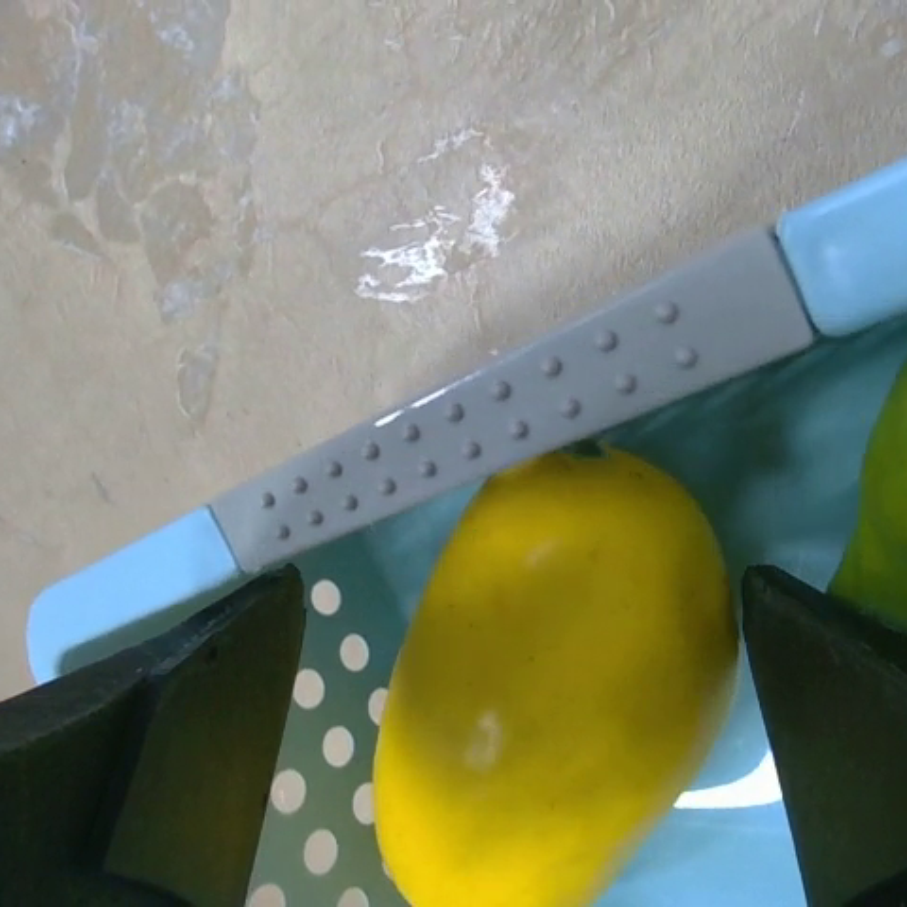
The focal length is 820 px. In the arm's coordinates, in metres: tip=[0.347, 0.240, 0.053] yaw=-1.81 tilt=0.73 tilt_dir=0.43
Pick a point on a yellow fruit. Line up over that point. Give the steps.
Yellow fruit: at (565, 666)
Spot straight below the gripper: (522, 609)
Error right in the picture ≈ 0.015 m
Error up in the picture ≈ 0.001 m
Picture right, in the arm's axes = (cos(yaw), sin(yaw)) = (cos(-1.81), sin(-1.81)) = (-0.237, -0.972)
Picture up, in the arm's axes = (-sin(yaw), cos(yaw)) = (0.972, -0.237)
Move = error right * picture right + error up * picture up = 0.015 * (-0.237, -0.972) + 0.001 * (0.972, -0.237) = (-0.003, -0.015) m
Target = tip + move = (0.347, 0.240) + (-0.003, -0.015) = (0.344, 0.225) m
Distance to move = sqrt((-0.003)^2 + (-0.015)^2) = 0.015 m
Lined up to begin with (within 0.02 m)? 0.015 < 0.02, so yes
